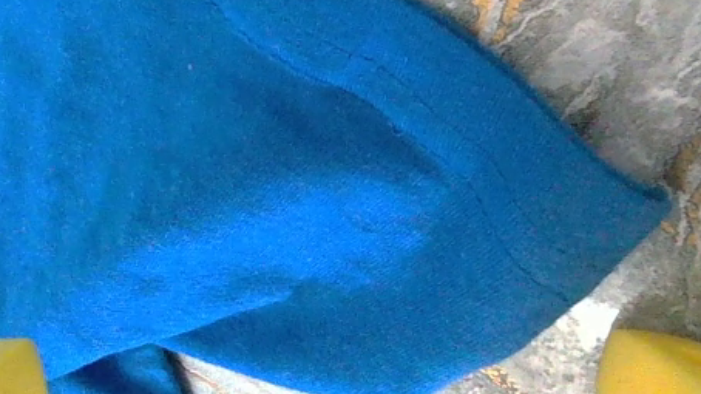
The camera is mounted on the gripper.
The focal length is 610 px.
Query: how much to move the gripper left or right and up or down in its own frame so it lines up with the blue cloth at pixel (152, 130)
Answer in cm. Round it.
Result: Left: 3 centimetres / up: 2 centimetres
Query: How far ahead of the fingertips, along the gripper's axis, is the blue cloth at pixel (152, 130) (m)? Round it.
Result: 0.04 metres
